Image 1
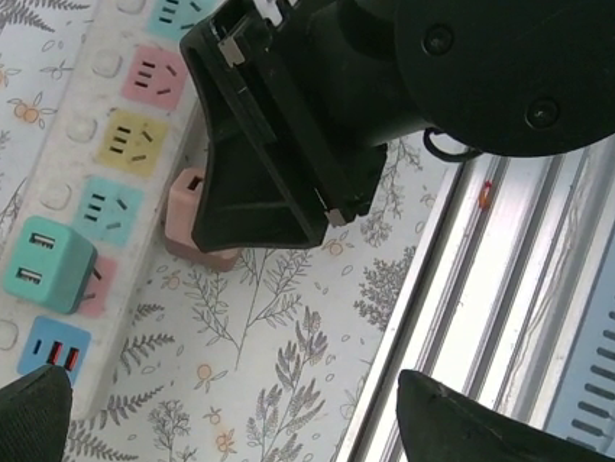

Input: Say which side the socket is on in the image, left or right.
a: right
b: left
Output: b
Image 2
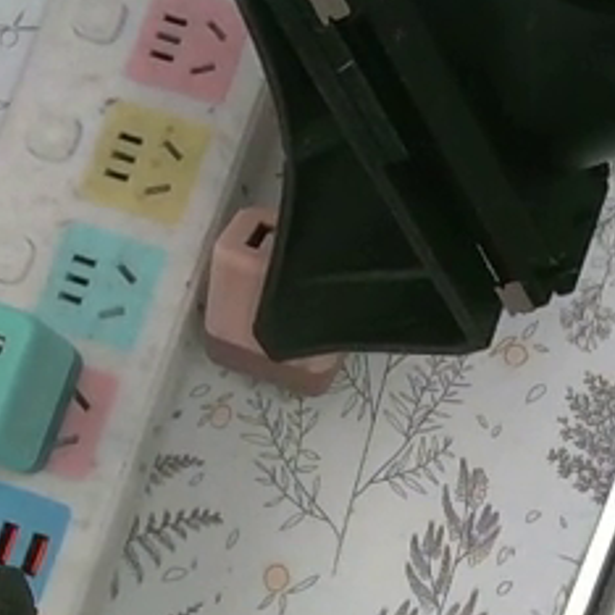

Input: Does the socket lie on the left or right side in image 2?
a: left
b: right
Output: a
